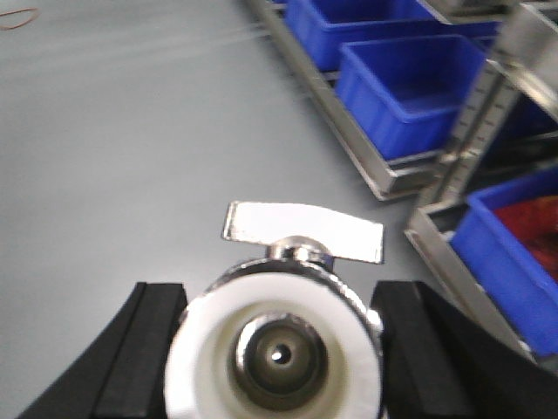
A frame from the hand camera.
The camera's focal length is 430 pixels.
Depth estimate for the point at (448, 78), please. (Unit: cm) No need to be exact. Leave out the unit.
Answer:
171
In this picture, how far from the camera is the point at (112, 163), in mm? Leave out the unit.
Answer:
1549
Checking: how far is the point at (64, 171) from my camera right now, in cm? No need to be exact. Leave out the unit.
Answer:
152
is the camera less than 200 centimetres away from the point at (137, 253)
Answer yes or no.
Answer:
yes
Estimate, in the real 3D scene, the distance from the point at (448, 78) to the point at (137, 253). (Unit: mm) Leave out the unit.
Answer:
1324
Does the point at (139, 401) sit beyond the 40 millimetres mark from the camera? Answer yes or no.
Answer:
yes
